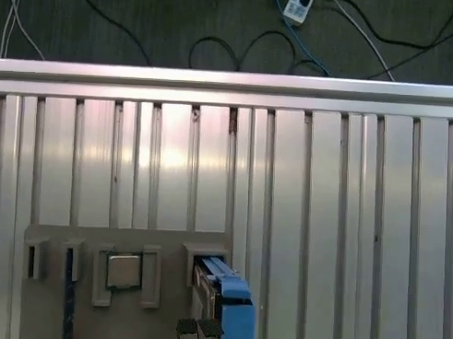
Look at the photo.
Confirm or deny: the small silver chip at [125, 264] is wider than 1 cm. yep
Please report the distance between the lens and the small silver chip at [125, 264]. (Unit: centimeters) 35.7 cm
